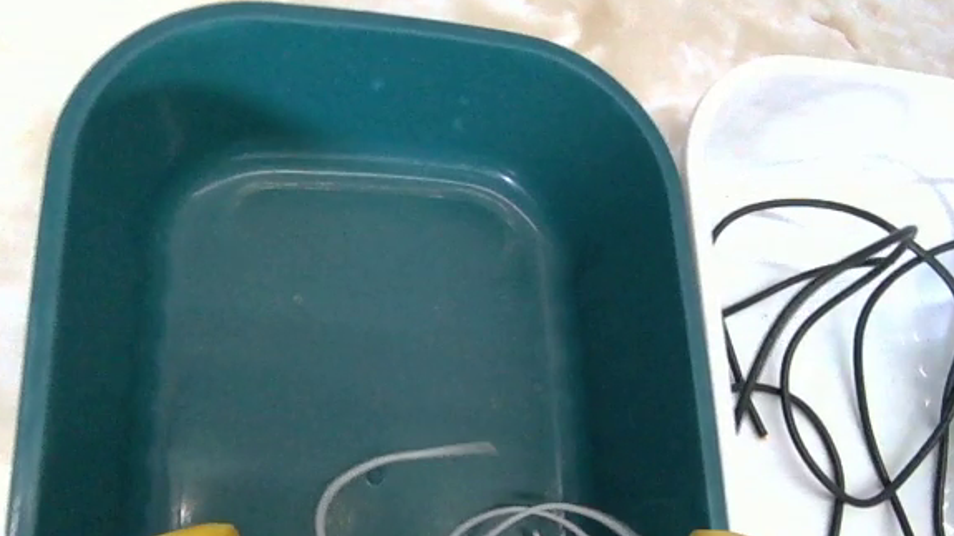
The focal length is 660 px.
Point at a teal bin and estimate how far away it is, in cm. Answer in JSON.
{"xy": [342, 238], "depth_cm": 22.4}
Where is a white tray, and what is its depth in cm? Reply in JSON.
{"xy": [898, 143], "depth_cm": 25.4}
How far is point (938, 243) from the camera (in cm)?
27.3
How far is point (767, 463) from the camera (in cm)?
24.9
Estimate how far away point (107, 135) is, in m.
0.161
